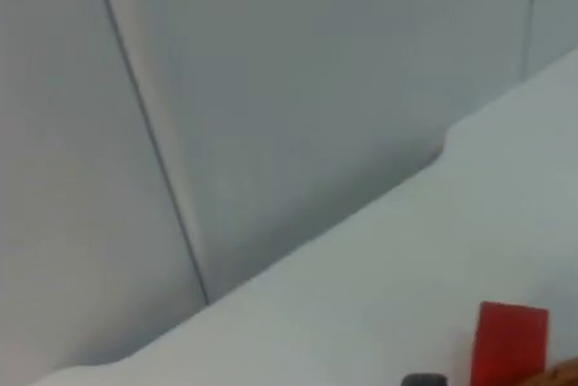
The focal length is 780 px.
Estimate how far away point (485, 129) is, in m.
0.78
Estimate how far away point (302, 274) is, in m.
0.66
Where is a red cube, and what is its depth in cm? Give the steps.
Pixel: (511, 331)
Edges: (473, 348), (545, 357)
Size in pixels = sqrt((545 - 473)^2 + (357 - 348)^2) = 73 px
Actual size ≈ 4.7 cm
Depth = focal length * actual size / size in pixels = 780 * 4.7 / 73 = 50.2 cm
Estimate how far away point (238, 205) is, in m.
0.64
